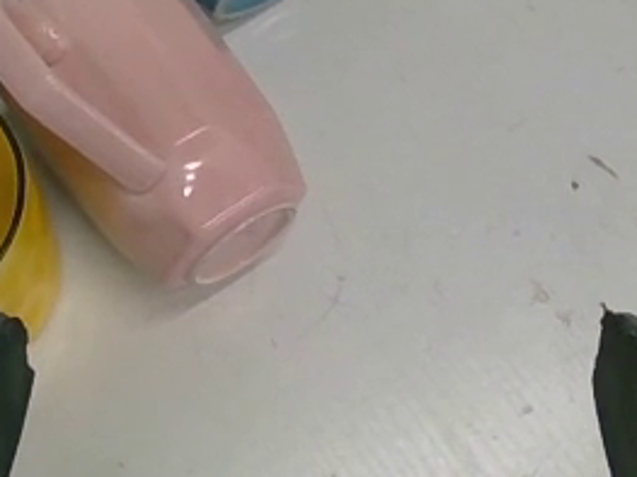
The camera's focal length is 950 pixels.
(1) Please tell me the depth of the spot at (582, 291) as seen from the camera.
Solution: 39.1 cm.
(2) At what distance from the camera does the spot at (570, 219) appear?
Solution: 40.3 cm.
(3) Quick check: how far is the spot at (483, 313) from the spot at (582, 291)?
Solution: 4.3 cm.
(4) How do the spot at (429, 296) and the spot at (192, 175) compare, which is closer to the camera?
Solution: The spot at (192, 175).
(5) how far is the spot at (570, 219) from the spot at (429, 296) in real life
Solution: 7.1 cm.
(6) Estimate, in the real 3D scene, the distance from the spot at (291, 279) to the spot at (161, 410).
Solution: 7.3 cm.
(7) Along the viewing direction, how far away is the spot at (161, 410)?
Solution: 36.2 cm.
